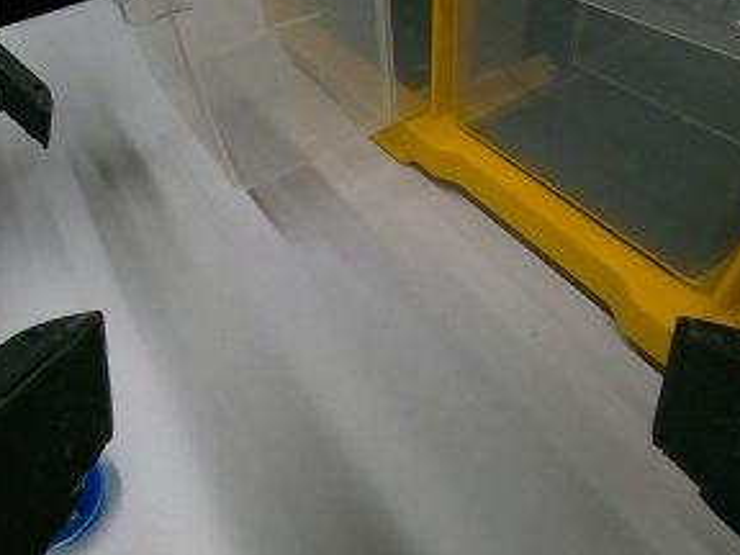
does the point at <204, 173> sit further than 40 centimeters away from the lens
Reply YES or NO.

NO.

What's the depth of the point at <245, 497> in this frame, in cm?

Its depth is about 15.6 centimeters.

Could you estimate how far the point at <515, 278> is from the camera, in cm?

Around 20.3 centimeters.

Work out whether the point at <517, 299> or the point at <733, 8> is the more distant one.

That would be the point at <517, 299>.

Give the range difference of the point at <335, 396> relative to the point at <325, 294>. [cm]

Estimated -2.8 centimeters.

